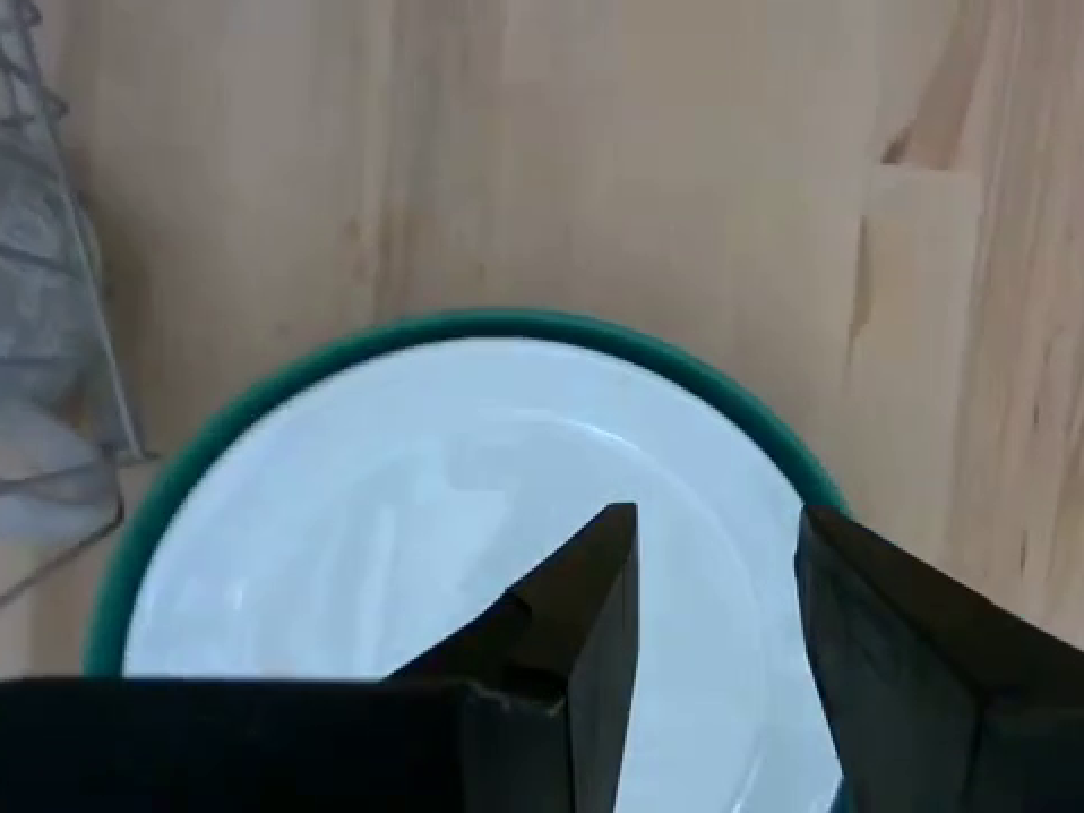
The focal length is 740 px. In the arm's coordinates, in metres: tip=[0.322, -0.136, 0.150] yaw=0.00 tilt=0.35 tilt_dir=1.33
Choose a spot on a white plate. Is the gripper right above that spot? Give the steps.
White plate: pixel (388, 499)
Where the gripper would land: (628, 472)
Gap right in the image ≈ -0.076 m
Gap up in the image ≈ -0.008 m
Image right, in the arm's axes = (cos(yaw), sin(yaw)) = (cos(0.00), sin(0.00)) = (1.000, 0.000)
Image up, in the arm's axes = (-sin(yaw), cos(yaw)) = (0.000, 1.000)
Move = gap right × image right + gap up × image up = -0.076 × (1.000, 0.000) + (-0.008) × (0.000, 1.000) = (-0.076, -0.008) m
Target = tip + move = (0.322, -0.136) + (-0.076, -0.008) = (0.246, -0.144) m
Distance to move = √((-0.076)² + (-0.008)²) = 0.076 m
Lined up (within 0.02 m)? 0.076 ≥ 0.02, so no
